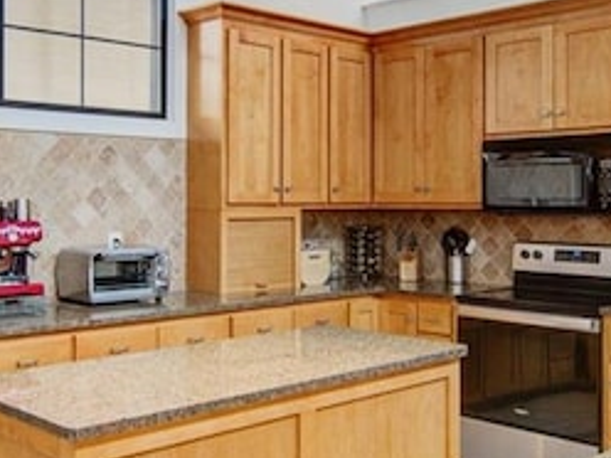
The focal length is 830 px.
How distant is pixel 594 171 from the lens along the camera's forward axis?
4.43 meters

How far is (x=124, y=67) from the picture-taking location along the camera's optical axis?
14.5ft

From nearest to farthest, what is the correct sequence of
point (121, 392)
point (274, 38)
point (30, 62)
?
point (121, 392)
point (30, 62)
point (274, 38)

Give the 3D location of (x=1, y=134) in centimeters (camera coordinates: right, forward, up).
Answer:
(-144, 381, 45)

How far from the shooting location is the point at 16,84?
3.94 m

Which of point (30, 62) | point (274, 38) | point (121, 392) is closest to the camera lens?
point (121, 392)

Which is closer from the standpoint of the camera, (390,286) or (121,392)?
(121,392)

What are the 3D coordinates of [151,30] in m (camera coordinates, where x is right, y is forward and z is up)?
(-0.86, 4.53, 1.10)

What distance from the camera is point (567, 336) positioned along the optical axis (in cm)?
419

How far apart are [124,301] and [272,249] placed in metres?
1.12

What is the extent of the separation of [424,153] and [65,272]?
2.31 m

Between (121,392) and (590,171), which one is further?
(590,171)

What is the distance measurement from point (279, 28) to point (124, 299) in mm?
1843

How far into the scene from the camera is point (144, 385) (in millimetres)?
2177

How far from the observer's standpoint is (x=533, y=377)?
4299 mm

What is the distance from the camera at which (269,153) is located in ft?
15.4

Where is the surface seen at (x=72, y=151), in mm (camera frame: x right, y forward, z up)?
(-1181, 4103, 393)

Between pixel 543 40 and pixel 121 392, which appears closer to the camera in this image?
pixel 121 392

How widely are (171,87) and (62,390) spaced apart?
275 cm

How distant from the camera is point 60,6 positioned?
13.5 ft

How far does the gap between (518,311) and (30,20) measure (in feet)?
9.33

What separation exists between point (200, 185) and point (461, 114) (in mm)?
1599

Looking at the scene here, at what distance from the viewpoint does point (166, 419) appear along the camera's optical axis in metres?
1.94
